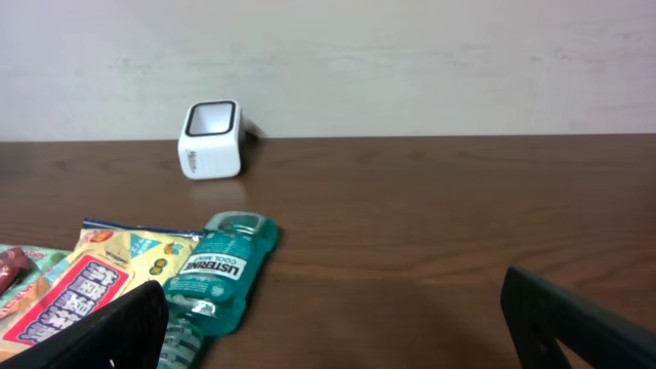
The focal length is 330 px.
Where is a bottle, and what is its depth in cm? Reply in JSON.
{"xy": [208, 290], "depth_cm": 26.3}
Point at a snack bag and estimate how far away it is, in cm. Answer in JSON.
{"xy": [119, 259], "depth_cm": 30.0}
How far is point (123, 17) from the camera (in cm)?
53.9
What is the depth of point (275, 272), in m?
0.336
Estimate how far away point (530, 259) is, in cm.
32.9
